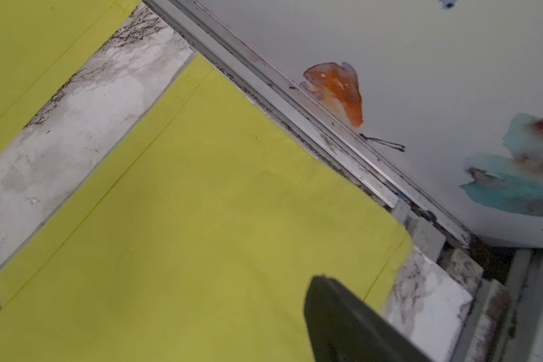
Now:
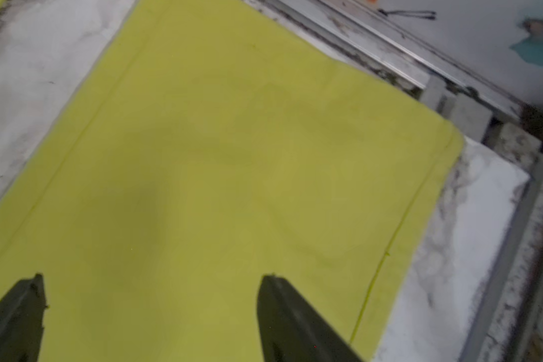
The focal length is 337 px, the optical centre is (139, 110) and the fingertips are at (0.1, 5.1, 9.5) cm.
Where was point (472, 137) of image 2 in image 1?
[429, 256]
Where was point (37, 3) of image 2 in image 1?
[93, 83]
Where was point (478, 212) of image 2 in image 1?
[432, 322]
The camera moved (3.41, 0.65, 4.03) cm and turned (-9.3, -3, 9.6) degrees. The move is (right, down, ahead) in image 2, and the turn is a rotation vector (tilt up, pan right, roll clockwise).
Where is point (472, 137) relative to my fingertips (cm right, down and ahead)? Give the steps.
Same point in image 1: (429, 256)
Lens distortion: small, but non-square pixels can throw off triangulation
Depth ≈ 19.9 cm
Right of the camera ≈ 19.8 cm
Down from the camera ≈ 1.5 cm
From the fingertips = (right, down, depth) - fingertips = (19.8, 1.5, 19.9) - (0.1, 5.1, 9.5) = (19.7, -3.6, 10.4) cm
Would the fingertips close on that exact spot? no
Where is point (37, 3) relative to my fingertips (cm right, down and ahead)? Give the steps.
Same point in image 1: (93, 83)
Lens distortion: small
Without the rotation = (93, 83) rotated by (9.3, 3, -9.6) degrees = (101, 34)
Shift in x = 101 - 37 = 64 px
Pixels from centre = 101 - 139 = -38 px
Depth = (focal length · move right - pixels from centre · move ahead) / shift = (337 · 3.41 - (-38) · 4.03) / 64 = (1149.17 - (-153.14)) / 64 = 1302.31 / 64 = 20.3 cm
Right of the camera ≈ -6.2 cm
Down from the camera ≈ -6.1 cm
From the fingertips = (right, down, depth) - fingertips = (-6.2, -6.1, 20.3) - (0.1, 5.1, 9.5) = (-6.3, -11.2, 10.8) cm
Would the fingertips close on that exact spot? no
